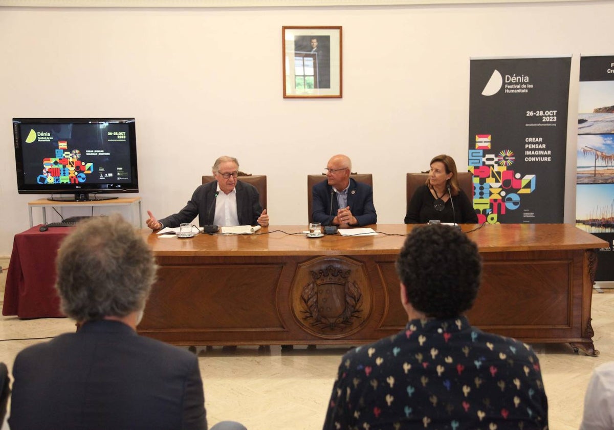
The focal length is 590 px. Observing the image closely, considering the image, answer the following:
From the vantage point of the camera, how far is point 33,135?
184 inches

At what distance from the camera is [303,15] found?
4.91 metres

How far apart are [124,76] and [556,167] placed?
3.70 meters

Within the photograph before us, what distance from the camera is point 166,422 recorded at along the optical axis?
1.14m

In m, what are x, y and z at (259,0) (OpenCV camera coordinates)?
(-0.40, -1.78, 4.88)

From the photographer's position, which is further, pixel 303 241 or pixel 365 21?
pixel 365 21

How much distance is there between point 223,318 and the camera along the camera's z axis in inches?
127

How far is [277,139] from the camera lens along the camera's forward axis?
5.04 metres

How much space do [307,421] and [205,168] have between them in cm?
292

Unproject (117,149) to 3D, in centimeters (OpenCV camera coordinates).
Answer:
(-154, -53, 478)

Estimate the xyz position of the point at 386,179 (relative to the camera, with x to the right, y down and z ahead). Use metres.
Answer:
(0.69, -0.31, 5.10)

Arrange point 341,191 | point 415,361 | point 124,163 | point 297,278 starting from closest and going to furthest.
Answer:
point 415,361, point 297,278, point 341,191, point 124,163

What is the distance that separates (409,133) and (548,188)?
1.24 m

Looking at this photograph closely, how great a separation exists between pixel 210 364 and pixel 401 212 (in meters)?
2.50

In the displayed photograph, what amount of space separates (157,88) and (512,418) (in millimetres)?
4388

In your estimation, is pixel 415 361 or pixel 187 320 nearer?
pixel 415 361

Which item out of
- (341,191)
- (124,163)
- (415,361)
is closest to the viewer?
(415,361)

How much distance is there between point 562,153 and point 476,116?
79 centimetres

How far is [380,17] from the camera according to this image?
4.93 m

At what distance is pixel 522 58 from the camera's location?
4.72m

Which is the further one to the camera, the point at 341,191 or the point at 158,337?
the point at 341,191

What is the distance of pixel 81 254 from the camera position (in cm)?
126

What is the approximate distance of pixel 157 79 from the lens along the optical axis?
4.96m
